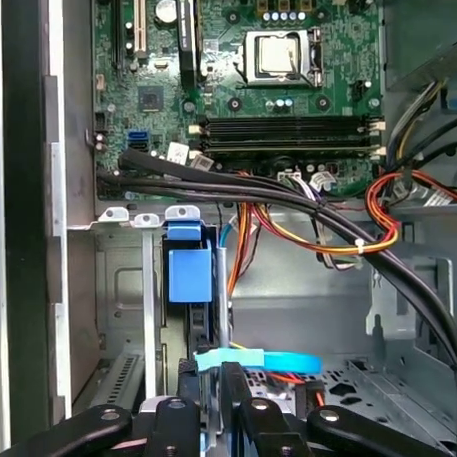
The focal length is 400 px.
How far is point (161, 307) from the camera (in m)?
0.203
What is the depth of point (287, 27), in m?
0.333
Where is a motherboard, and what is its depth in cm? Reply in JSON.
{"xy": [225, 74], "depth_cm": 33.6}
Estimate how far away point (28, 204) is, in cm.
18.0
